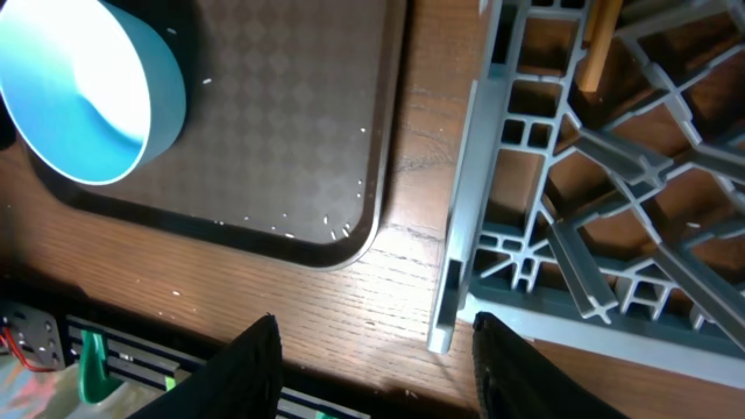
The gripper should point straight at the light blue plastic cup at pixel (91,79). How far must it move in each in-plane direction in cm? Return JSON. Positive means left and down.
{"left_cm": 20.7, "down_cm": -4.3}
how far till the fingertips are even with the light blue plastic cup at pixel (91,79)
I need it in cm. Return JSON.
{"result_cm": 21.8}
